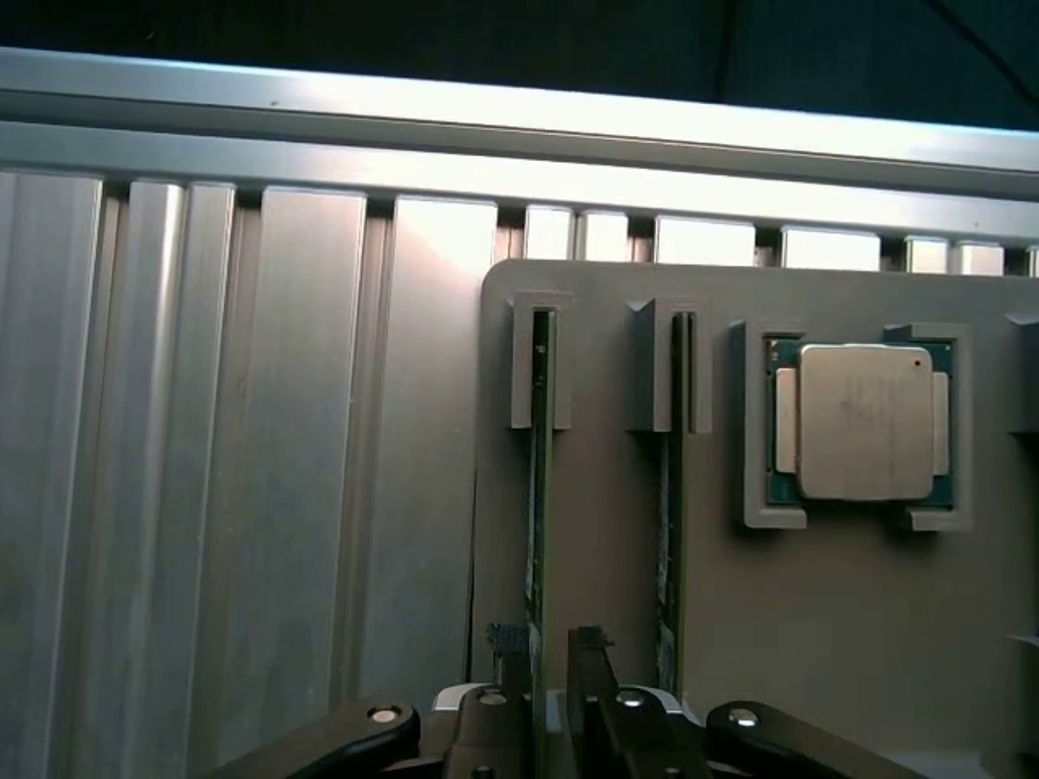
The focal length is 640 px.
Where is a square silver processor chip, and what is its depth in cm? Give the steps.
Position in the image: (864, 396)
Edges: (866, 344), (866, 500)
Size in the image = 500 − 344 = 156 px
Actual size ≈ 4.2 cm
Distance from the camera = focal length × actual size / size in the image = 640 × 4.2 / 156 = 17.2 cm
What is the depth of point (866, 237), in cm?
20.0
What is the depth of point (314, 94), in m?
0.195
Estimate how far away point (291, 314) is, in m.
0.194
